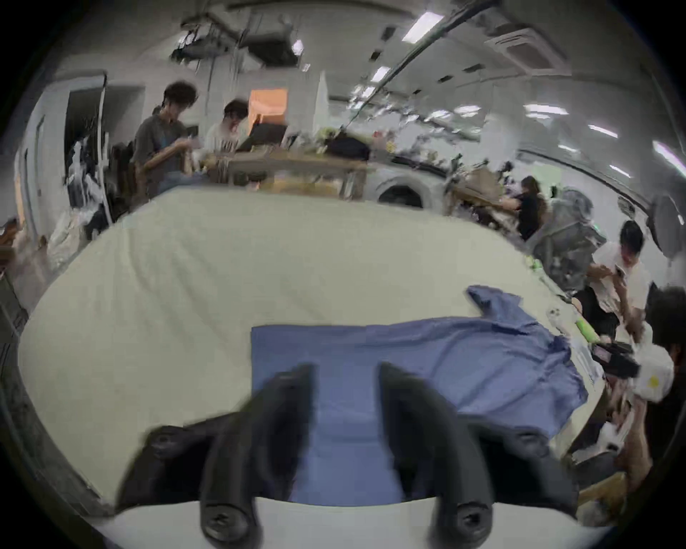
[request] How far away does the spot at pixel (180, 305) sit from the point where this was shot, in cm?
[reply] 26.2 cm
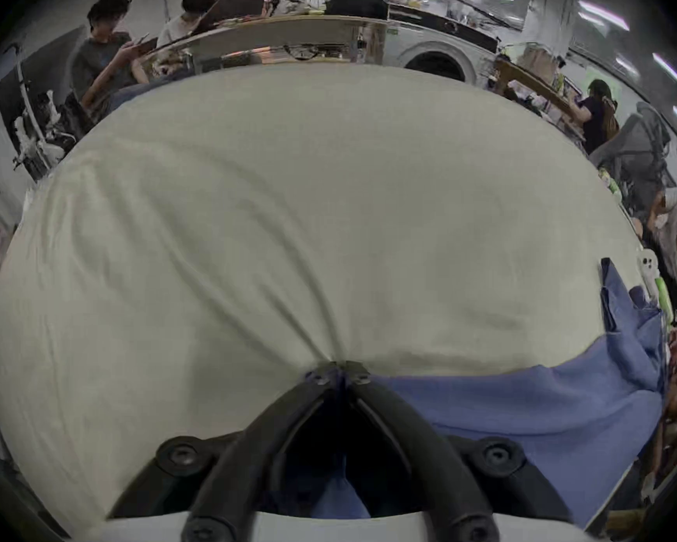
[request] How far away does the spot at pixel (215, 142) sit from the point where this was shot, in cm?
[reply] 18.0 cm
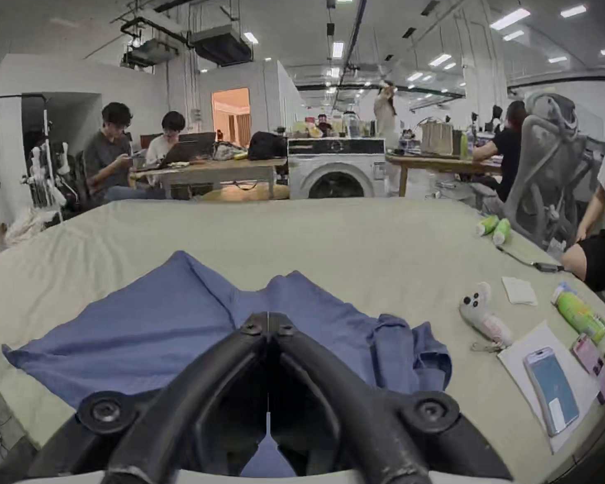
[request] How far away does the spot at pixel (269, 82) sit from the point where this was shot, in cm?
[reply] 518.6 cm
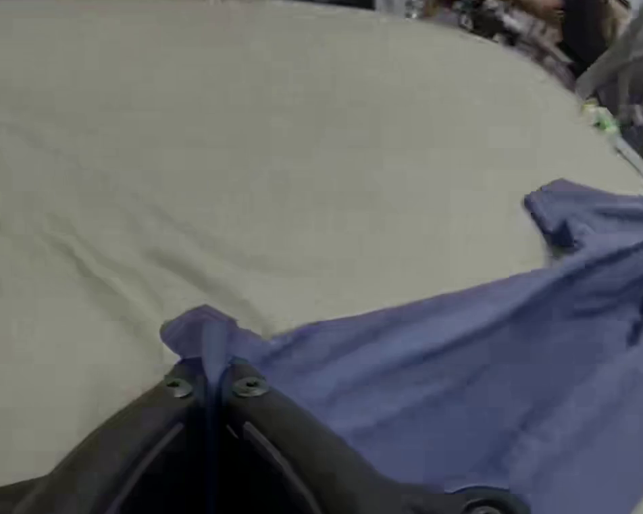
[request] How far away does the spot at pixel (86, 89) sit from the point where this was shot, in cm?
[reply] 34.4 cm
